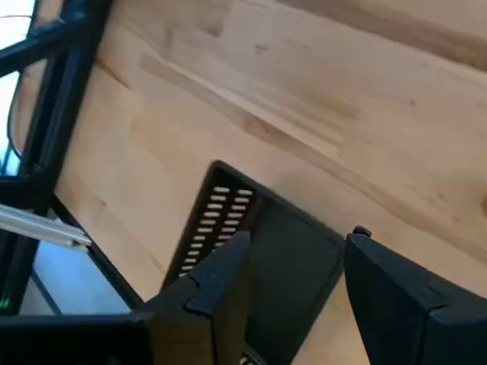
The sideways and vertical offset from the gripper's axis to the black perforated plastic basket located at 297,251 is 1.1 cm right and 8.0 cm down.
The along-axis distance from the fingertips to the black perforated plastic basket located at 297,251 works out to 12.5 cm.
